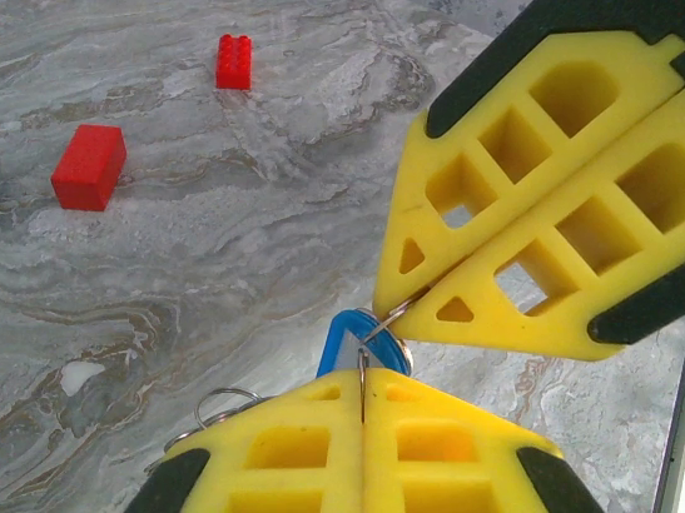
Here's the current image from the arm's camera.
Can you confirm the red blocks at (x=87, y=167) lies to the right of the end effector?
No
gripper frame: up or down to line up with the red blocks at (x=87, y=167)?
Down.
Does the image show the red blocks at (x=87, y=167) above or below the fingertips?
Above.
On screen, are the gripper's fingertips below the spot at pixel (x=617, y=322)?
Yes.
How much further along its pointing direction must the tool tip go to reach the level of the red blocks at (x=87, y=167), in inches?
Roughly 9.5 in.
